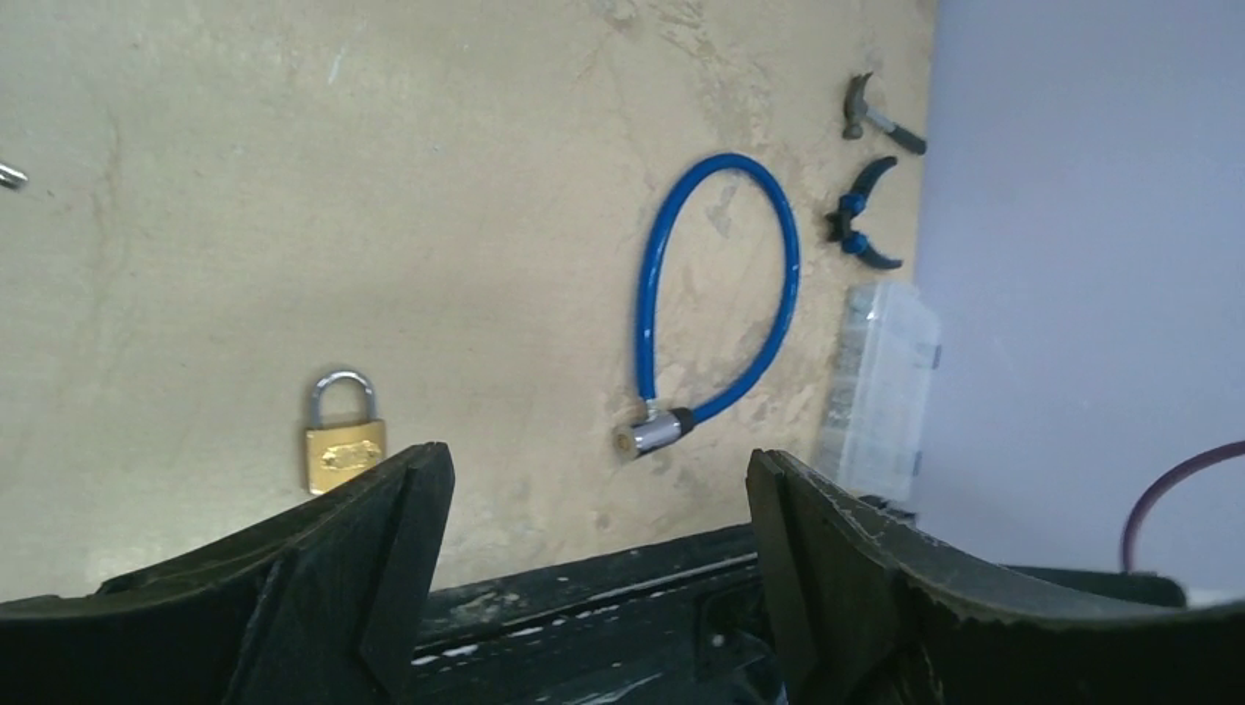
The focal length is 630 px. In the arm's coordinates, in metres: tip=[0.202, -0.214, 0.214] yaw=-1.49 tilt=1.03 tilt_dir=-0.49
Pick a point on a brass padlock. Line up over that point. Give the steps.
Brass padlock: at (344, 447)
Where the gripper would land: (323, 395)
Offset right in the image ≈ 0.006 m
Offset up in the image ≈ -0.025 m
Image right, in the arm's axes = (cos(yaw), sin(yaw)) = (cos(-1.49), sin(-1.49)) = (0.081, -0.997)
Image up, in the arm's axes = (-sin(yaw), cos(yaw)) = (0.997, 0.081)
Move = offset right · image right + offset up · image up = 0.006 · (0.081, -0.997) + (-0.025) · (0.997, 0.081) = (-0.024, -0.008) m
Target = tip + move = (0.202, -0.214) + (-0.024, -0.008) = (0.178, -0.222) m
Distance to move = √((-0.024)² + (-0.008)²) = 0.025 m
Lined up to begin with (within 0.02 m)? 0.025 ≥ 0.02, so no
